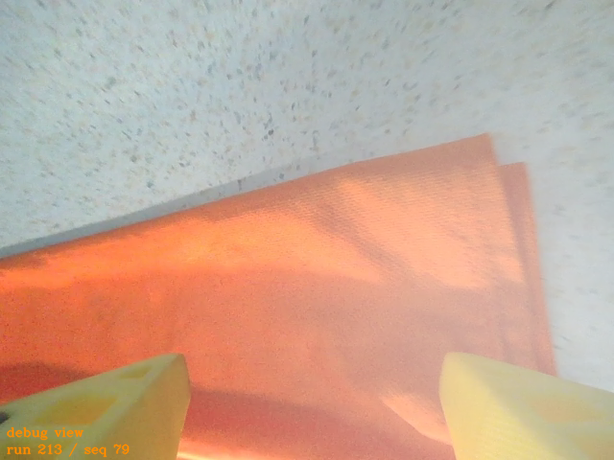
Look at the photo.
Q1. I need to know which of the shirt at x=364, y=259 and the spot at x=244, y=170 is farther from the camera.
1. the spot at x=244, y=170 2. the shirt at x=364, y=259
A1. 1

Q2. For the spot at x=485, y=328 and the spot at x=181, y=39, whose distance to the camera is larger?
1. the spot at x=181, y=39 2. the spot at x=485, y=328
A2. 1

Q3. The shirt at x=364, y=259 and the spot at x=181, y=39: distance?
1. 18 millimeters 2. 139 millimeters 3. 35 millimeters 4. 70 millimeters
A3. 2

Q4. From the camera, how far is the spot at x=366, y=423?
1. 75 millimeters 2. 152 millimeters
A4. 2

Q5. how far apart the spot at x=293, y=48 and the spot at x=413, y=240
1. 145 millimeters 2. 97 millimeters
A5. 2

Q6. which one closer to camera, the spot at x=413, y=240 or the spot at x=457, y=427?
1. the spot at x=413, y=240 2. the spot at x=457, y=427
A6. 2

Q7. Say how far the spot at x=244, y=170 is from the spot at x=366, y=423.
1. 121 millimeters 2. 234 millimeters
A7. 1

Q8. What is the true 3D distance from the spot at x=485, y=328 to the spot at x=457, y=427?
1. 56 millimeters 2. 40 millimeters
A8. 1

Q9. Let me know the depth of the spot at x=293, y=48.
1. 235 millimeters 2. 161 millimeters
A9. 2

